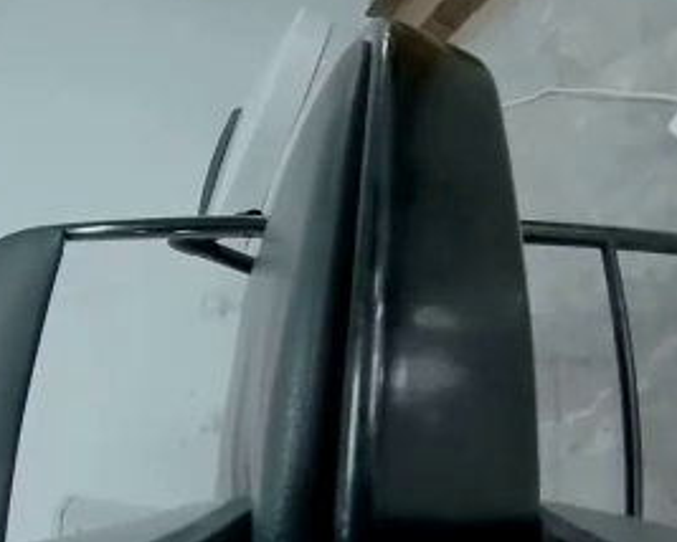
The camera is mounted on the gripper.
Q1. Quick one: depth of the surface at (285, 79)?
A) 20 in
B) 41 in
C) 169 in
D) 83 in
A1. A

Q2. For the surface at (292, 117) and the surface at (328, 6), whose distance to the camera is larger?
A) the surface at (292, 117)
B) the surface at (328, 6)
A2. B

Q3. Answer this for the image: the surface at (652, 153) closer to the camera than the surface at (513, 54)?
A) Yes
B) No
A3. A

Q4. What's the camera depth reading for the surface at (282, 143)?
A) 22 in
B) 13 in
C) 8 in
A4. A

Q5. Estimate depth: the surface at (406, 13).
A) 26 in
B) 52 in
A5. B

Q6. Checking: how far is the surface at (652, 153) from the surface at (292, 117)?
A) 5 in
B) 20 in
C) 3 in
D) 10 in
A6. B

Q7. how far apart the surface at (285, 79) and the surface at (282, 143)
A) 1 in
B) 4 in
C) 2 in
A7. B

Q8. Could you work out the distance between the surface at (406, 13) and the surface at (513, 54)?
A) 62 in
B) 131 in
C) 280 in
D) 29 in
A8. D

